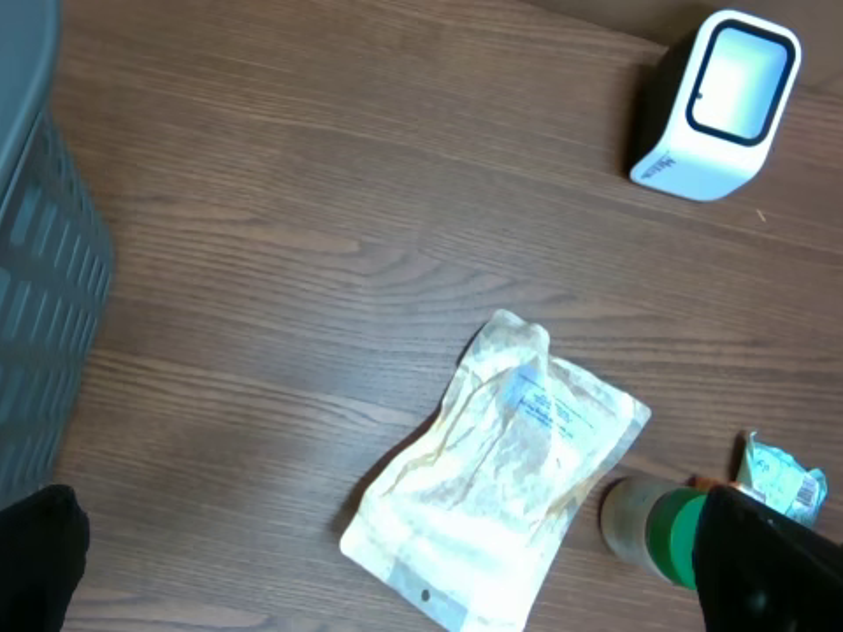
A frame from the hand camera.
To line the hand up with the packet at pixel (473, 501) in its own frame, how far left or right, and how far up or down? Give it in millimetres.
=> Aligning the claw with the packet at pixel (473, 501) in the gripper's frame takes 80 millimetres to the right and 230 millimetres down.
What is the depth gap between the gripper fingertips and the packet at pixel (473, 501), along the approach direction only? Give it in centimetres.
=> About 24.3 centimetres.
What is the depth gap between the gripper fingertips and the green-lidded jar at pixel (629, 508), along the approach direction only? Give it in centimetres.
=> Roughly 24.1 centimetres.
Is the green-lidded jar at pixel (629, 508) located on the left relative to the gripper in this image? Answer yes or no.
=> no
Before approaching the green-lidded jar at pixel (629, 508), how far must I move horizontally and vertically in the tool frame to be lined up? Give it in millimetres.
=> Go 194 millimetres to the right and 235 millimetres down.
